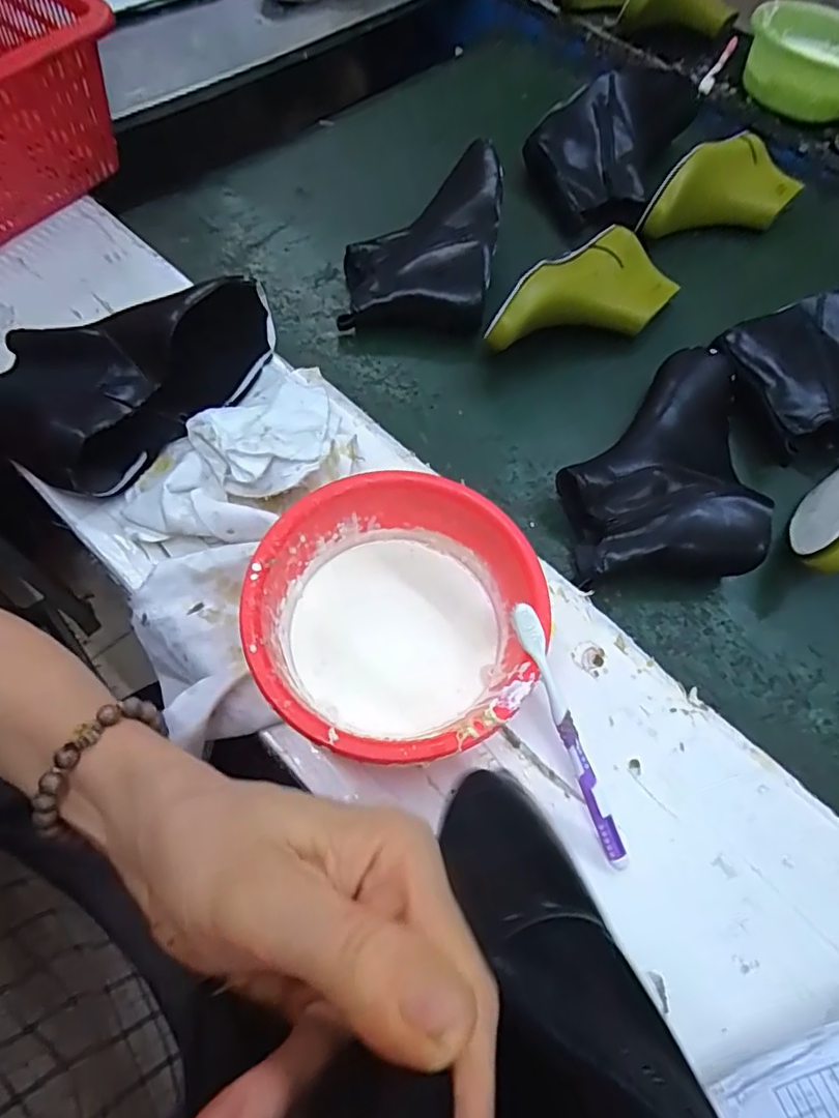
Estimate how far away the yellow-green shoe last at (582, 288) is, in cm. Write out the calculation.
Opposite edges: (488, 349), (655, 265)
Real span across the view ≈ 18.8 cm
Span in the image = √((655 - 488)² + (349 - 265)²) = 187 px
Focal length ≈ 590 px
Depth = focal length · real span / span in the image = 590 · 18.8 / 187 = 59.3 cm
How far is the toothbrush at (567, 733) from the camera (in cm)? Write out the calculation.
Opposite edges: (518, 603), (617, 867)
Real span across the view ≈ 17.6 cm
Span in the image = √((617 - 518)² + (867 - 603)²) = 282 px
Depth = focal length · real span / span in the image = 590 · 17.6 / 282 = 36.8 cm
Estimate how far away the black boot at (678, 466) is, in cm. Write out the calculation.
Opposite edges: (690, 348), (690, 578)
Real span across the view ≈ 20.7 cm
Span in the image = 578 - 348 = 230 px
Depth = focal length · real span / span in the image = 590 · 20.7 / 230 = 53.1 cm
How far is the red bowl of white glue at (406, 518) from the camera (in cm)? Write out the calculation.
Opposite edges: (238, 618), (552, 618)
Real span across the view ≈ 21.7 cm
Span in the image = 552 - 238 = 314 px
Depth = focal length · real span / span in the image = 590 · 21.7 / 314 = 40.8 cm
